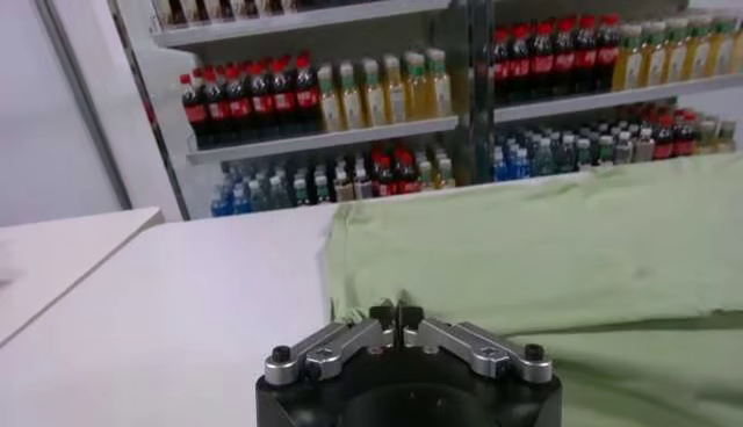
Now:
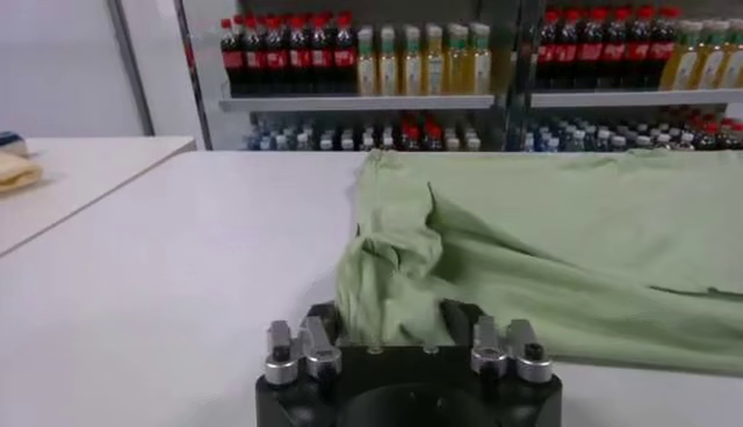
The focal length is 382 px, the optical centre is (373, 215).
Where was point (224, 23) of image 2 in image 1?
[183, 79]
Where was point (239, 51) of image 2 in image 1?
[202, 104]
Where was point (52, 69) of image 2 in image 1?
[12, 141]
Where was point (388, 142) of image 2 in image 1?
[361, 173]
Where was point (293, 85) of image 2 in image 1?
[259, 130]
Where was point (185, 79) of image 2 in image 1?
[149, 137]
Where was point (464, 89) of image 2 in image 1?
[428, 114]
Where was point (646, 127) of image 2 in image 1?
[606, 126]
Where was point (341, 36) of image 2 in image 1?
[301, 77]
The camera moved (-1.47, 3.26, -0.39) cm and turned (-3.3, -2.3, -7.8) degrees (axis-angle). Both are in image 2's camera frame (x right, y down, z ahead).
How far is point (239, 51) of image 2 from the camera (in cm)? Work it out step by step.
Match in image 1: (202, 104)
Lens distortion: small
Without the rotation = (202, 104) rotated by (3.3, 2.3, 7.8) degrees = (235, 60)
Disparity in y = 60 - 51 = 9 px, too small to triangulate
Depth ≈ 118.3 cm
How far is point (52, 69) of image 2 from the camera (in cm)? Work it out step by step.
Match in image 1: (12, 141)
Lens distortion: small
Without the rotation = (12, 141) rotated by (3.3, 2.3, 7.8) degrees = (49, 74)
Disparity in y = 74 - 69 = 5 px, too small to triangulate
Depth ≈ 183.7 cm
